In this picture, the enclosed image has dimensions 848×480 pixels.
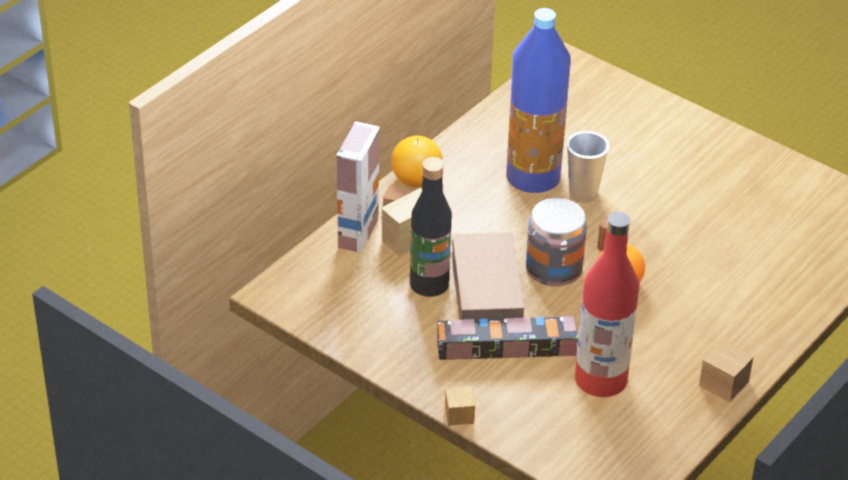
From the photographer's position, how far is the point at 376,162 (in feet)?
10.08

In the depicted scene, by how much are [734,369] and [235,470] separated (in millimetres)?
743

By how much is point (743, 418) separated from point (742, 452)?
0.87m

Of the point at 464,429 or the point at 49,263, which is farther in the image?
the point at 49,263

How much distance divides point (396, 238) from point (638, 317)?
382 millimetres

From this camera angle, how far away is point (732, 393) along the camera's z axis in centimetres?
288.2

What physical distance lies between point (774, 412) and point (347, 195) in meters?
1.14

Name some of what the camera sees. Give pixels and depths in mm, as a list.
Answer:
- cup (586, 164): 3143 mm
- bottle (431, 234): 2956 mm

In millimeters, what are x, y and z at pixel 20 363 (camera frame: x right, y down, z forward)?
(-757, 232, 3848)

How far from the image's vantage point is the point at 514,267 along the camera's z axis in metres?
3.02

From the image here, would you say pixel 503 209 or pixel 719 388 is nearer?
pixel 719 388

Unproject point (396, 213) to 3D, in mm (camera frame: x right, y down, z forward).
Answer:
(-41, -40, 3076)

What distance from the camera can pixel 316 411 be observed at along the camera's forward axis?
372.6 cm

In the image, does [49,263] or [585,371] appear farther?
[49,263]

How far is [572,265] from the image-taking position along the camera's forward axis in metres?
3.03

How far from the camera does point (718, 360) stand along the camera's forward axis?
287.9 cm

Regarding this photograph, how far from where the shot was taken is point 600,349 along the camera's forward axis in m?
2.83

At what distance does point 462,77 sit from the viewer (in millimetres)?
3618
